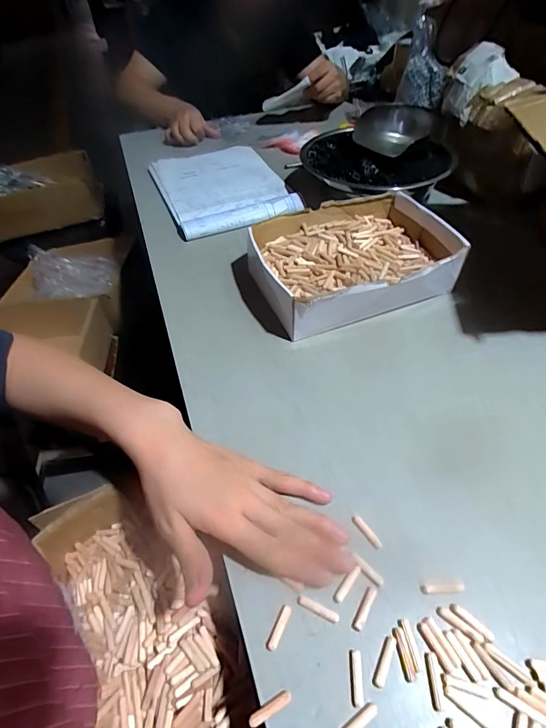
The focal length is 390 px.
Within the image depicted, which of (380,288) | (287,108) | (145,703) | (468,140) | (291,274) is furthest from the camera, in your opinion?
(287,108)

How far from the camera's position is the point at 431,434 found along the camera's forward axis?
384 millimetres

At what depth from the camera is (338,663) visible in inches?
10.52

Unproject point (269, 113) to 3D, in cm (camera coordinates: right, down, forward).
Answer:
(-0.9, -58.9, 90.5)

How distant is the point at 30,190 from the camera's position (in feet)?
3.351

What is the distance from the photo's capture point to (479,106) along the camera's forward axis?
0.589 metres

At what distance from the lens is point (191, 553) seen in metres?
0.279

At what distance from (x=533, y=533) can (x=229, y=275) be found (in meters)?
0.444

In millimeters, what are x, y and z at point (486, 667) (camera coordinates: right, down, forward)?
(140, 199, 263)

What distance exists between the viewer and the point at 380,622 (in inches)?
11.05

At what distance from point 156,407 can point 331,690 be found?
23.9cm

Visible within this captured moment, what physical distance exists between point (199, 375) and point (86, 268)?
70.7 centimetres

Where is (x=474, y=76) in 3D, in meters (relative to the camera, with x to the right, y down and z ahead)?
(0.313, -0.447, 0.604)

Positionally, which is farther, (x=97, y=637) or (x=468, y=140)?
(x=468, y=140)

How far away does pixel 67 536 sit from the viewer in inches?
16.38

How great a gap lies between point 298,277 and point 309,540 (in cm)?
31.0

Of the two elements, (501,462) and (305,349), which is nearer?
(501,462)

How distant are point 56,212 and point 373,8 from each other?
1120 millimetres

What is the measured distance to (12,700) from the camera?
19.6 cm

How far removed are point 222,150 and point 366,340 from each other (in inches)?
22.74

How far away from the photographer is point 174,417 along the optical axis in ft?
1.109

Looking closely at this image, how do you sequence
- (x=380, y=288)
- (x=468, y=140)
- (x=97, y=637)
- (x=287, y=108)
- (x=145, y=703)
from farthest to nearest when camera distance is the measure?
1. (x=287, y=108)
2. (x=468, y=140)
3. (x=380, y=288)
4. (x=97, y=637)
5. (x=145, y=703)

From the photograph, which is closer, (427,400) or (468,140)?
(427,400)
